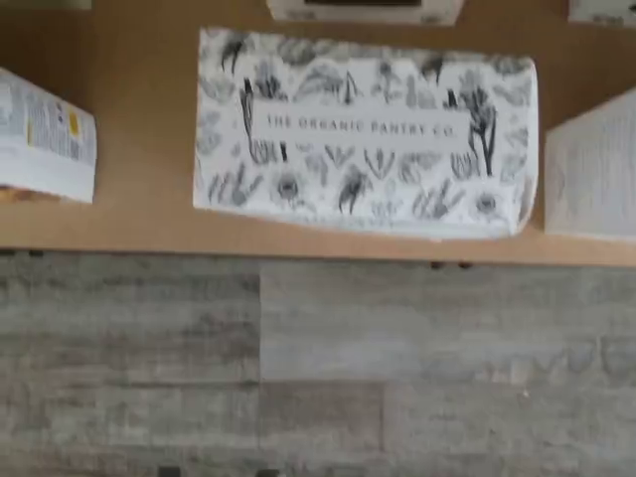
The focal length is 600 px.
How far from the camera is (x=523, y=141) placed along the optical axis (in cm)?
20.5

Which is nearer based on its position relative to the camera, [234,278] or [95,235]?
[95,235]

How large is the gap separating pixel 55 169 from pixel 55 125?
0.99 inches

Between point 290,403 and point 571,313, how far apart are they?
22.8 centimetres

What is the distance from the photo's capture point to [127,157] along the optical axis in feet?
1.321

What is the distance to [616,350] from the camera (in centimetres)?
46.0

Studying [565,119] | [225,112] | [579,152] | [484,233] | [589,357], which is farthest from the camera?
[589,357]

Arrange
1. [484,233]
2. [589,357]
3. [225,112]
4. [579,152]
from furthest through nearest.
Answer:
[589,357]
[579,152]
[484,233]
[225,112]

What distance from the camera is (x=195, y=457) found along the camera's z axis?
47.6cm

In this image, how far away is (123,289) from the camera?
0.480m

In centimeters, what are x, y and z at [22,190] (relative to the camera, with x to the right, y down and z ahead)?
(-16.2, -3.1, 32.1)

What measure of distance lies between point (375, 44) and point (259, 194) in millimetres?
218

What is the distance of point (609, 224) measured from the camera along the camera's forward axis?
0.291 m

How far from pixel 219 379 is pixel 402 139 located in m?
0.321

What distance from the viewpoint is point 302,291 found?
473 millimetres

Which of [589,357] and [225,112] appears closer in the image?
[225,112]

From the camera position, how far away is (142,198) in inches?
15.86

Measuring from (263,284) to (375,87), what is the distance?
0.939 ft

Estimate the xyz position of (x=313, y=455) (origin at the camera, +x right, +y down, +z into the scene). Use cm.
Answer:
(-1.0, 16.1, 47.1)

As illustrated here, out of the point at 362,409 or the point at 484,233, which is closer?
the point at 484,233

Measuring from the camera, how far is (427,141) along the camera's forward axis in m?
0.209

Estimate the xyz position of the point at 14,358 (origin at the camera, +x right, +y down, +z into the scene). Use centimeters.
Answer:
(-25.0, 8.7, 48.4)

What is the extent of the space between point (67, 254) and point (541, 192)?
1.184 feet
